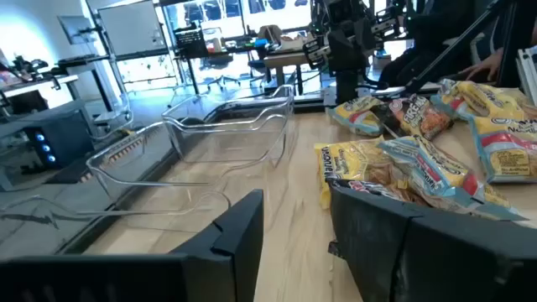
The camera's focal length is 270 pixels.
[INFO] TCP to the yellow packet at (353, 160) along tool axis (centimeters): 28
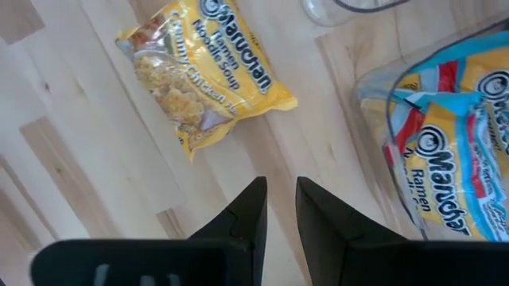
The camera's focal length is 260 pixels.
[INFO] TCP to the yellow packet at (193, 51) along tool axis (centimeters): 15
